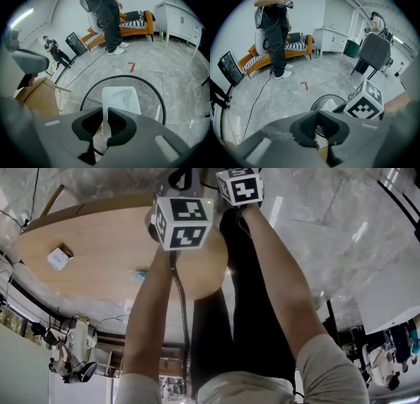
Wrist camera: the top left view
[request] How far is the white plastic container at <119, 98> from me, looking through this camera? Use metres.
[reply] Looks like 0.121 m.
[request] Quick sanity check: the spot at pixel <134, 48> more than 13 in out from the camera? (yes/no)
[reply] Yes.
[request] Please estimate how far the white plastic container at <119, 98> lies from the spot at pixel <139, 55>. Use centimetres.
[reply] Around 64.4 cm.
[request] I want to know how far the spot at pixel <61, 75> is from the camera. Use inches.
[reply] About 82.9 in.
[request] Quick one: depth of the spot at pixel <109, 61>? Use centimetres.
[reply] Roughly 68.0 cm.
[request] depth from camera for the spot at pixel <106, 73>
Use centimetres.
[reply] The camera is 58.1 cm from the spot at pixel <106, 73>.
